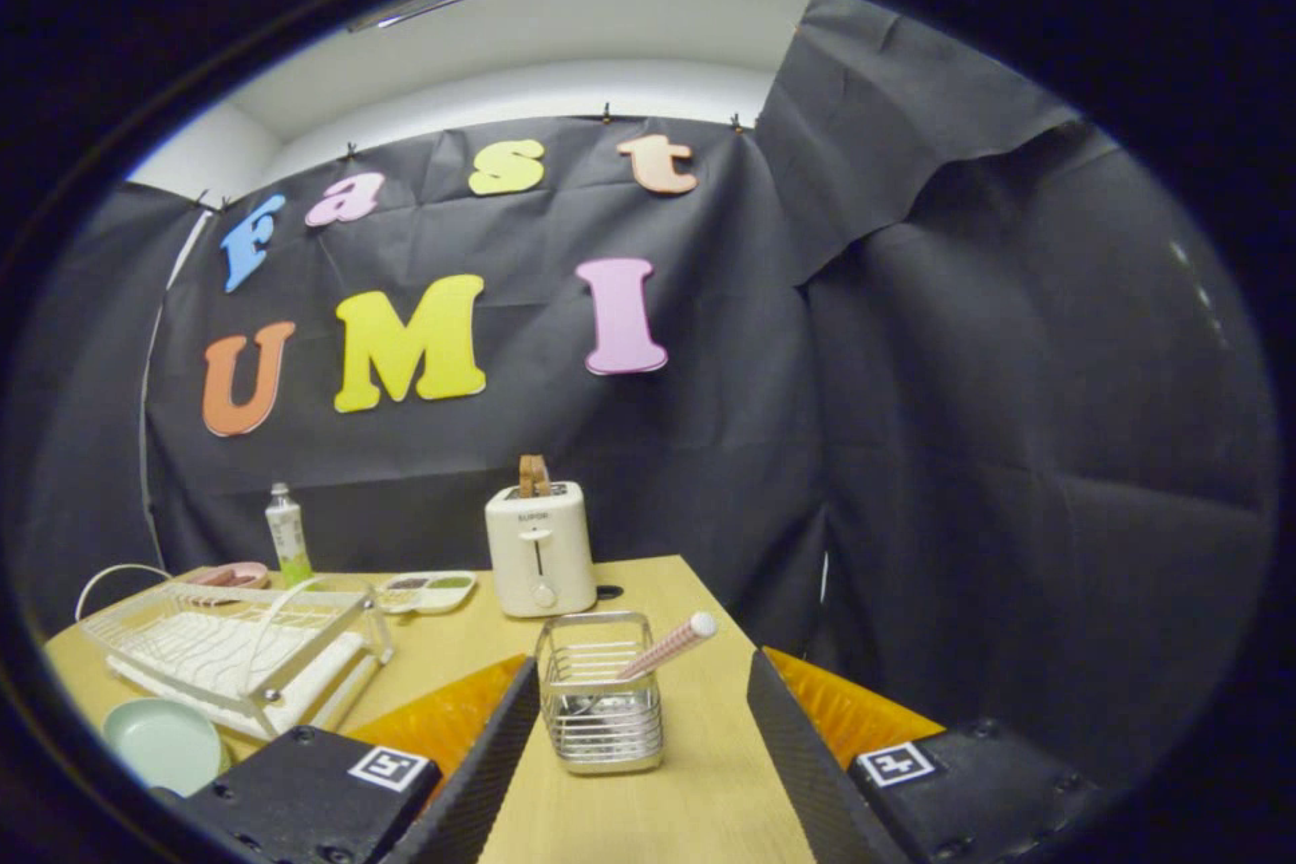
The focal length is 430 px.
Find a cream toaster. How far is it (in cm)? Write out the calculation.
Location: (540, 548)
Endpoints: (490, 556), (589, 543)
Size in pixels = √((589 − 490)² + (556 − 543)²) = 100 px
Actual size ≈ 11.8 cm
Distance from the camera = focal length × actual size ÷ size in pixels = 430 × 11.8 ÷ 100 = 50.7 cm
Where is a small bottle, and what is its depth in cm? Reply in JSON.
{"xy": [287, 532], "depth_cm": 49.6}
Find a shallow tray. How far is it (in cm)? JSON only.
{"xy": [427, 590], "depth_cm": 56.6}
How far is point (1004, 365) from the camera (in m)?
0.39
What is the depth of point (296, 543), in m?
0.52
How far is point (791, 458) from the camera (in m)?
0.88
